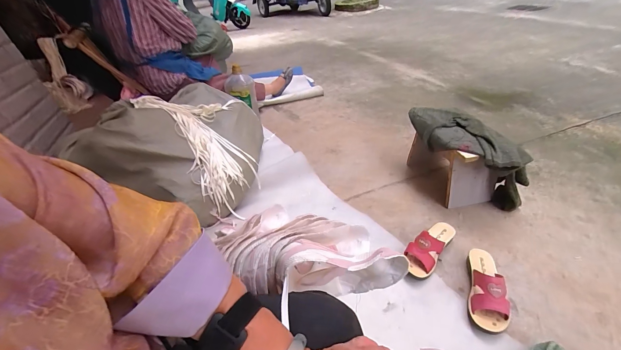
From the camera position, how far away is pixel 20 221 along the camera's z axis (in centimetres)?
16.2

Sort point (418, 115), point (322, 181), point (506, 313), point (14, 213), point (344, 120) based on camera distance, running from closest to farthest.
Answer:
point (14, 213)
point (506, 313)
point (418, 115)
point (322, 181)
point (344, 120)

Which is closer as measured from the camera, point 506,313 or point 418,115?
point 506,313

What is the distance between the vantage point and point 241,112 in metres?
1.168

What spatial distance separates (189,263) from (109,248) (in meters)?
0.066

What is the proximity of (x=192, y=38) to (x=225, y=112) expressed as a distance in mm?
484

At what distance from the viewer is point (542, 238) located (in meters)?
0.836

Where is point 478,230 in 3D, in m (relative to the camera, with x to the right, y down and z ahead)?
(0.538, 0.178, 0.882)

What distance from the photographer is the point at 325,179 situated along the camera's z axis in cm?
120.1

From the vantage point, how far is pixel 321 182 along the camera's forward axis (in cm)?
116.9

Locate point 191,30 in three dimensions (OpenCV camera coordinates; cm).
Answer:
(-55.4, -67.2, 128.1)

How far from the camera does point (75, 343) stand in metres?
0.191

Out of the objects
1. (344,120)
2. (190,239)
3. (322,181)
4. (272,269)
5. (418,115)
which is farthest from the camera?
(344,120)

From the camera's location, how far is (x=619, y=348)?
60.0cm

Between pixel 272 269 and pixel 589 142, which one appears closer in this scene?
pixel 272 269

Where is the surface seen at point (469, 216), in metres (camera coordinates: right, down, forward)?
(0.534, 0.138, 0.928)

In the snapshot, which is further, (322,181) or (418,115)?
(322,181)

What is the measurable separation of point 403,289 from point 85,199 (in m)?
0.726

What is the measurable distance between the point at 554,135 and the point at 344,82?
1276 millimetres

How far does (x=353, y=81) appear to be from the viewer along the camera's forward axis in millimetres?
2195

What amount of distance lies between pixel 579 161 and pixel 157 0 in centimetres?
186.5

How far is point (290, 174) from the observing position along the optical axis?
117.9 cm

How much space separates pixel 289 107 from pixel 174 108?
2.821 feet
